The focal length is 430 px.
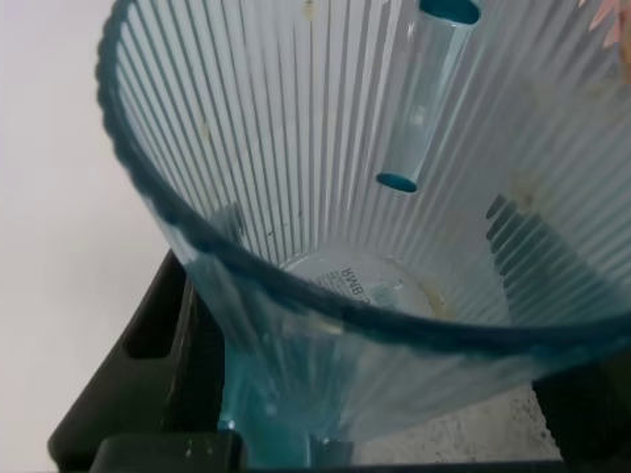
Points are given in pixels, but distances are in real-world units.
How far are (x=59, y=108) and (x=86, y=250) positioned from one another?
11.5 centimetres

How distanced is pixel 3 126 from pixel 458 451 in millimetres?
381

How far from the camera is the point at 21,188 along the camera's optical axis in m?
0.316

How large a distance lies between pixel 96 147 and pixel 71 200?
47mm

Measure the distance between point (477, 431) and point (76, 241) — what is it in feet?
1.080

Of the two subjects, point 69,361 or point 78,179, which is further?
point 69,361

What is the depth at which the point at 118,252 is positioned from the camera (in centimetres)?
36.9

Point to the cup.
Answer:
[314, 132]

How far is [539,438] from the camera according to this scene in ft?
0.766

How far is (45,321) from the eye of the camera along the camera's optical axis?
37.6 centimetres

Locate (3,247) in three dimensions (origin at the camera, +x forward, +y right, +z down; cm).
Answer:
(33.1, -23.8, 0.9)

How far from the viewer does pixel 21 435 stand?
396 millimetres

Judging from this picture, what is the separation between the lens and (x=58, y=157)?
312 millimetres

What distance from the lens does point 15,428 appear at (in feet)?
1.290

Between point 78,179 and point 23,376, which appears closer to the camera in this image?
point 78,179

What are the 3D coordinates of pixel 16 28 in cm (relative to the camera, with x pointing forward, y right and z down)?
(30.2, -20.8, -14.6)

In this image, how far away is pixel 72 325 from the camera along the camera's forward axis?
387 mm
